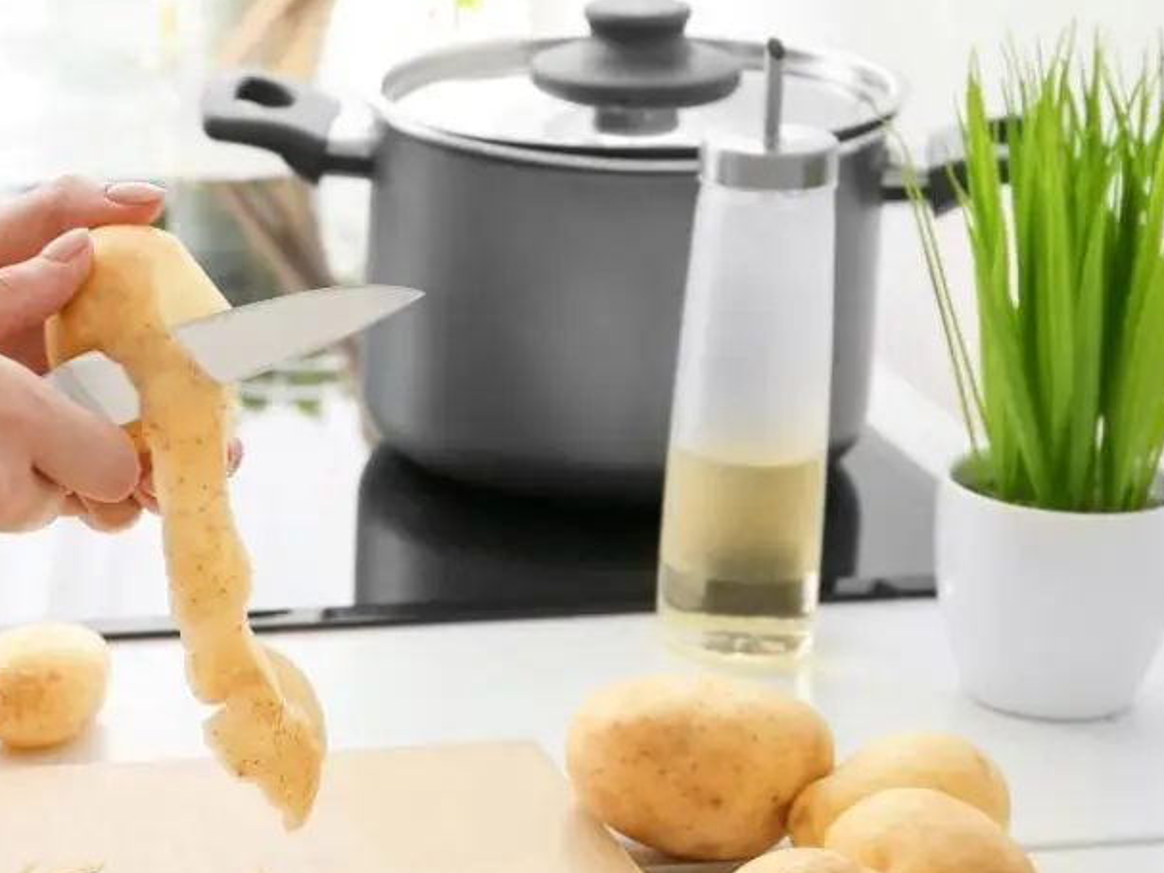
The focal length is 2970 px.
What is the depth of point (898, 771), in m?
0.978
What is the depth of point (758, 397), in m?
1.154
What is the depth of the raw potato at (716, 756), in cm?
99.1
